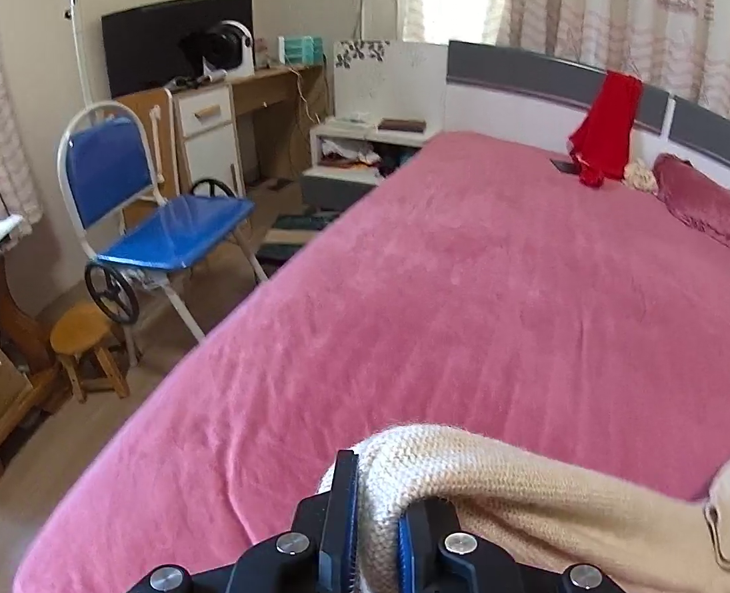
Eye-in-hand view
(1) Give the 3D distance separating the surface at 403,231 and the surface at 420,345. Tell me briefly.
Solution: My estimate is 33.1 cm.
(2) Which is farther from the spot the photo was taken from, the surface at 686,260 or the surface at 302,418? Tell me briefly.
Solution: The surface at 686,260 is further away.
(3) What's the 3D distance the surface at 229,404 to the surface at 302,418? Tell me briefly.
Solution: roughly 9.8 cm
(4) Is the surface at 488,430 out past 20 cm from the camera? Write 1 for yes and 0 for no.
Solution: 1
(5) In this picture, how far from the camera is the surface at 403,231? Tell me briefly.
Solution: About 80.6 cm.
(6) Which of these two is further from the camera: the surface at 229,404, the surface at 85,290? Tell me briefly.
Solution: the surface at 85,290
